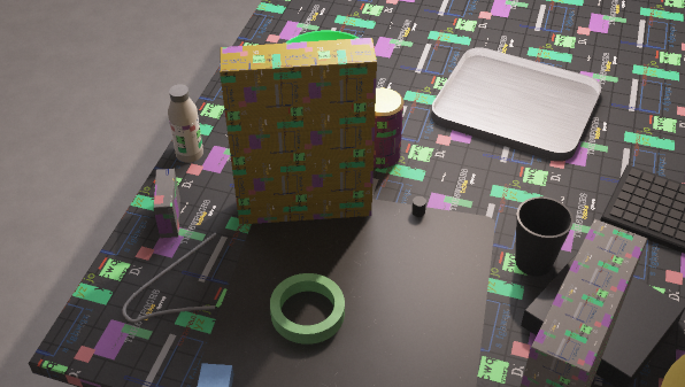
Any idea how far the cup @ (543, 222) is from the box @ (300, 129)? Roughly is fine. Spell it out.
Thirty-seven centimetres
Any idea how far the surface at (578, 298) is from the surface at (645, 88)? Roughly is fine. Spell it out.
Seventy-eight centimetres
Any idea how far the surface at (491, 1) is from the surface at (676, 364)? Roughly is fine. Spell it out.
Eighty-five centimetres
